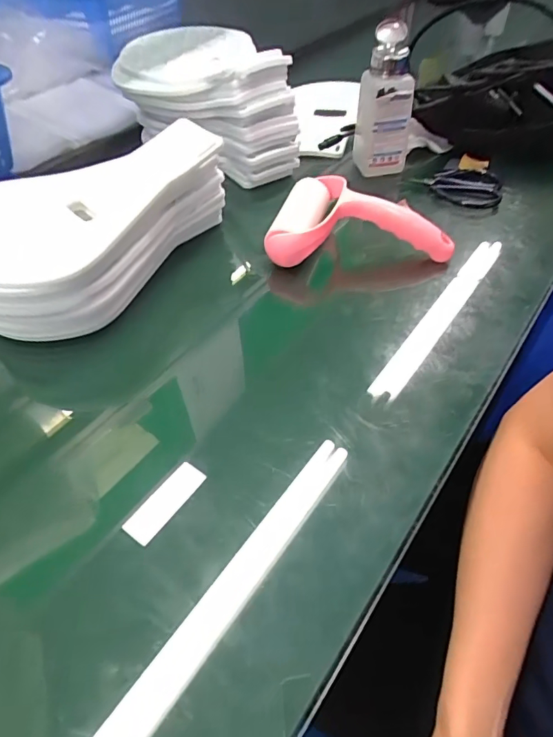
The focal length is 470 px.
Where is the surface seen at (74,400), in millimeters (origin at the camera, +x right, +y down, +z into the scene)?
(-197, 31, 455)

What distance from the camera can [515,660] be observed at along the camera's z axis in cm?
32.7

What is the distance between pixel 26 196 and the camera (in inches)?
18.11

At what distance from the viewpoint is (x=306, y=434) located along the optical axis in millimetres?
1364

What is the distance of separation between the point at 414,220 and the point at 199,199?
21.2 centimetres

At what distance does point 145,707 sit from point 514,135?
1091mm

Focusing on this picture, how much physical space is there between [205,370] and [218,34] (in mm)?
666

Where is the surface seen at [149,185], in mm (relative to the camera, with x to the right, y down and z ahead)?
(-135, -195, 496)

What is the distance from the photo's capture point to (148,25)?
94.5 centimetres

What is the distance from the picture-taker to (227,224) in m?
0.636

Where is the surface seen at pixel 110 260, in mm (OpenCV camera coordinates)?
(-137, -89, 386)

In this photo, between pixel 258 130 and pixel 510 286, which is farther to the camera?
pixel 258 130

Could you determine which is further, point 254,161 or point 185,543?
point 185,543

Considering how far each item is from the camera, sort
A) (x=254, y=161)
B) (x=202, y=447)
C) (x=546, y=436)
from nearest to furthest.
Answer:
1. (x=546, y=436)
2. (x=254, y=161)
3. (x=202, y=447)

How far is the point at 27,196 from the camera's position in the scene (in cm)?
46.0

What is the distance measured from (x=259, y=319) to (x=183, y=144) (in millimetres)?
638

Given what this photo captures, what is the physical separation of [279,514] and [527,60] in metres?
0.955

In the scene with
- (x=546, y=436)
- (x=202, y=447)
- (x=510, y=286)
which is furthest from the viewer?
(x=202, y=447)

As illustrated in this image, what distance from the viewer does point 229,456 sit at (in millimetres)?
1307

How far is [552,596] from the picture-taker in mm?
332

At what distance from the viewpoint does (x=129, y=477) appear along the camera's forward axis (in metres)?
1.122

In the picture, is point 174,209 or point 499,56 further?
point 499,56

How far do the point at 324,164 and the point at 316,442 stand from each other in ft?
2.955
